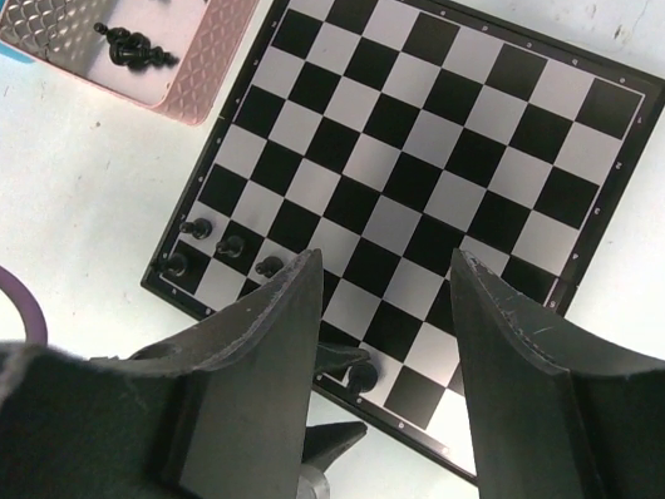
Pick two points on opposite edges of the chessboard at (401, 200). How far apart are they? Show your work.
Real size ≈ 27.7 cm
Edges: (221, 115), (578, 285)
Size in the image = √((578 - 221)² + (285 - 115)²) = 395 px
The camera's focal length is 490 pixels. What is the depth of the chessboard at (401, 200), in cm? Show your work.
Depth = focal length × real size / size in the image = 490 × 27.7 / 395 = 34.4 cm
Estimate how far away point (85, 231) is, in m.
0.401
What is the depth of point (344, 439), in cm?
26.1
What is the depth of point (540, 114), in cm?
31.8
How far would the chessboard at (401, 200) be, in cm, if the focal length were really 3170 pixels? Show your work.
Depth = focal length × real size / size in the image = 3170 × 27.7 / 395 = 222.3 cm
